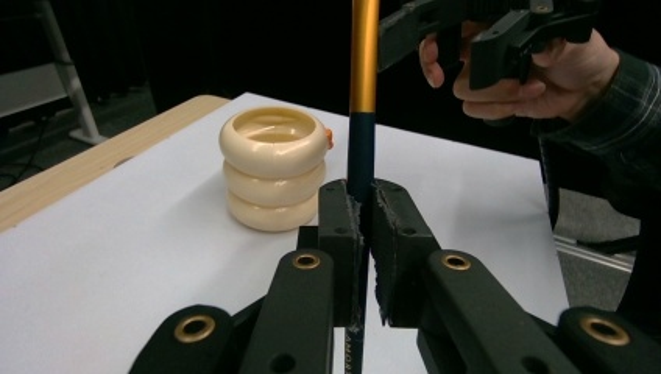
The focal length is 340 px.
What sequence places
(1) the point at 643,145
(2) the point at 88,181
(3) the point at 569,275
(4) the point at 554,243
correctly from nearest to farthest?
(1) the point at 643,145
(4) the point at 554,243
(2) the point at 88,181
(3) the point at 569,275

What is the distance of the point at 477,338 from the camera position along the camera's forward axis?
0.050 meters

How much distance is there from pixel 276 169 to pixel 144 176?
0.669 feet

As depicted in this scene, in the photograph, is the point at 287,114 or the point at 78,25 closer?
the point at 287,114

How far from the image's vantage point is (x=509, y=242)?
359mm

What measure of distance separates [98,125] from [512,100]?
2.165m

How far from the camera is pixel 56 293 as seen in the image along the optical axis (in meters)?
0.268

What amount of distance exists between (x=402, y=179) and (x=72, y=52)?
2189 mm

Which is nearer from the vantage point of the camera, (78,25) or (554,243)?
(554,243)

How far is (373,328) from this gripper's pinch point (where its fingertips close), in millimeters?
187

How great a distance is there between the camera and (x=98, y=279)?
28.2 centimetres

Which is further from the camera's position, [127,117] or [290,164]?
[127,117]

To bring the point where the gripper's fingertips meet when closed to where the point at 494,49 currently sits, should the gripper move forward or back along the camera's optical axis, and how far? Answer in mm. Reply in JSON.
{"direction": "forward", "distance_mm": 33}

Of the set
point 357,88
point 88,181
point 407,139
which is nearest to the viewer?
point 357,88

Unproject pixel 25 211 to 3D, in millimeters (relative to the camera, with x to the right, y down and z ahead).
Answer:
(-331, 26, 365)

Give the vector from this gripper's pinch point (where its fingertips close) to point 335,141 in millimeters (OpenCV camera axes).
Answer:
(-2, -76, 391)

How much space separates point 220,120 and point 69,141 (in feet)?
5.491

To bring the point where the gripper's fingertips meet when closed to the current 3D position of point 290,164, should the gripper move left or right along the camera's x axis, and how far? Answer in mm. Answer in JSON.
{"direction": "left", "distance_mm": 44}

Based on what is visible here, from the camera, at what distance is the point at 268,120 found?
35.7 cm

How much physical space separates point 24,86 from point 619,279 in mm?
2473

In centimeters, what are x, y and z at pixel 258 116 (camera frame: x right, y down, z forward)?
(-7.6, -7.4, 35.2)

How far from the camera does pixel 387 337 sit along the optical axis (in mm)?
262

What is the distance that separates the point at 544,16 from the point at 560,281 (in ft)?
0.850

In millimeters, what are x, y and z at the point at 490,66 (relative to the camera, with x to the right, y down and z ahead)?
(71, -54, 149)

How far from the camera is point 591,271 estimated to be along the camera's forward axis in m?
1.243

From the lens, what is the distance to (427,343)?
0.232ft

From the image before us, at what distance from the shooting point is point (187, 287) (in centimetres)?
28.4
